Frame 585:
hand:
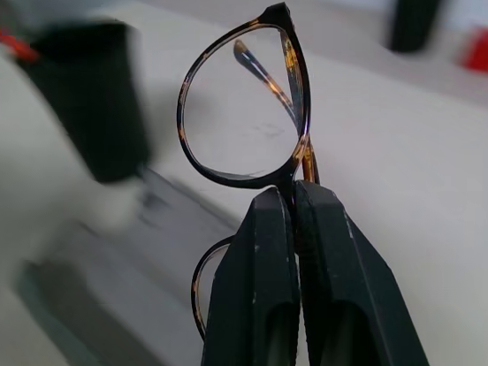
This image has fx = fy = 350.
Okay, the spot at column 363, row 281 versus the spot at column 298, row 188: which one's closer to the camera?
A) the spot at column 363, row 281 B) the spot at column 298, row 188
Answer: A
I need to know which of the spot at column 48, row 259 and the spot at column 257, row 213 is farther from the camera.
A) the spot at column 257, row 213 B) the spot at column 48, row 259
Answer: B
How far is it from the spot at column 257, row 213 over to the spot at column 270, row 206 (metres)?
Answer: 0.004 meters
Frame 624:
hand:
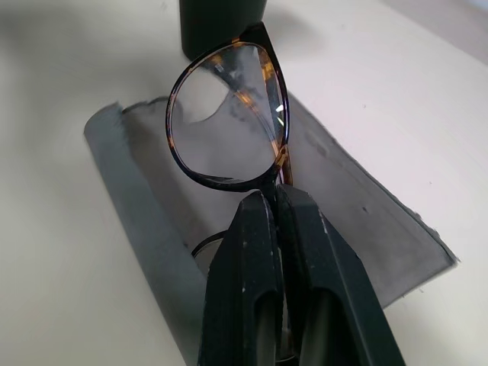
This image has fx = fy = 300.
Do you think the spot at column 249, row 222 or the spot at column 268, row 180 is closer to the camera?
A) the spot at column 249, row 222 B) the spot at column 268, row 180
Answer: A
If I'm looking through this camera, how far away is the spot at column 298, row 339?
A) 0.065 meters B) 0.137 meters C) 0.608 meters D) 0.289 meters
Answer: A
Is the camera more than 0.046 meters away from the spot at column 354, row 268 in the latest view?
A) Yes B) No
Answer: A
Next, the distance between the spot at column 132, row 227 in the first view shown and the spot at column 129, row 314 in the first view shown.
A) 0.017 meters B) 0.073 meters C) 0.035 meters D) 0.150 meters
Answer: B
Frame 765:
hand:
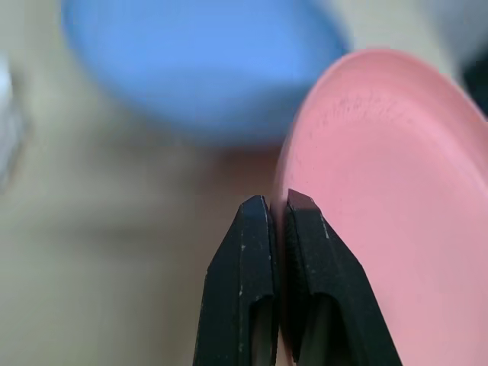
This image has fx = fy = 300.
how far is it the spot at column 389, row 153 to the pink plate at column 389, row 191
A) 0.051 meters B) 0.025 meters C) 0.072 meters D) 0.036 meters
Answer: B
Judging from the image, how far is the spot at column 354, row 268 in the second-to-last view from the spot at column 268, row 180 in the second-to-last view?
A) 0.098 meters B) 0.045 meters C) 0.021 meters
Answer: B
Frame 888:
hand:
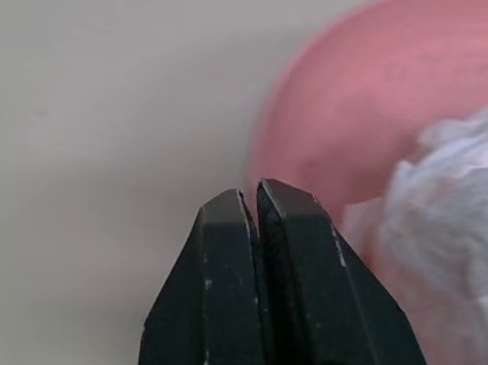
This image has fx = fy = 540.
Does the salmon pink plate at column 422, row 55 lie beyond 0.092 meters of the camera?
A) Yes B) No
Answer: A
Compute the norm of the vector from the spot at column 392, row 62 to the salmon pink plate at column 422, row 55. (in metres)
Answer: 0.011 meters
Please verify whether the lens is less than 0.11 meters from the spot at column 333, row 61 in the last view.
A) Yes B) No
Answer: B
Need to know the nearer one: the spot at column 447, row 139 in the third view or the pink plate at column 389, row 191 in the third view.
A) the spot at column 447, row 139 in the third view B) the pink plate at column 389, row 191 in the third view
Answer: B
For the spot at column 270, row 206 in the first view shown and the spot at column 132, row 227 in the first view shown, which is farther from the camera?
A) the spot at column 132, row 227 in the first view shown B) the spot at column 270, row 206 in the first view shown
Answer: A
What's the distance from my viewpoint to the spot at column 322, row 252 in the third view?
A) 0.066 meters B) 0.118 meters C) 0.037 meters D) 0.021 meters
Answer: A
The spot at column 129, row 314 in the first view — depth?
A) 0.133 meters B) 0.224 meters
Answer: B
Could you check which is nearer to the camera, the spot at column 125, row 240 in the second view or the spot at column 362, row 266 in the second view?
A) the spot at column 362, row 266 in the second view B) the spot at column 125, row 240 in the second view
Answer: A
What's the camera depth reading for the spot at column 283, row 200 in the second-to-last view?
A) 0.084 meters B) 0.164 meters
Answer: A
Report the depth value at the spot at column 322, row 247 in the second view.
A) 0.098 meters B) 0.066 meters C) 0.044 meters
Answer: B
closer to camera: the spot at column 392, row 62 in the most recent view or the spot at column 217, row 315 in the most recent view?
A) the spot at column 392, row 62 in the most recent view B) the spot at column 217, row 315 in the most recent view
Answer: B
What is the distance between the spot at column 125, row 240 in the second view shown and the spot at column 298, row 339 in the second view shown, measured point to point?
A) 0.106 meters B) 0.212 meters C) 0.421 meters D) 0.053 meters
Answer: A
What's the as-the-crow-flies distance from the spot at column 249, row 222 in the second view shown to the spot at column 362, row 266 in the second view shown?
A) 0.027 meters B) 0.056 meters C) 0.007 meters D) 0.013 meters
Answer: A
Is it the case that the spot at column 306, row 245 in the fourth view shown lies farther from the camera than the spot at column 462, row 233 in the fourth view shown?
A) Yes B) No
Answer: B
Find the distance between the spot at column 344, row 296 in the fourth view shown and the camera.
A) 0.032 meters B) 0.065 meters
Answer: B
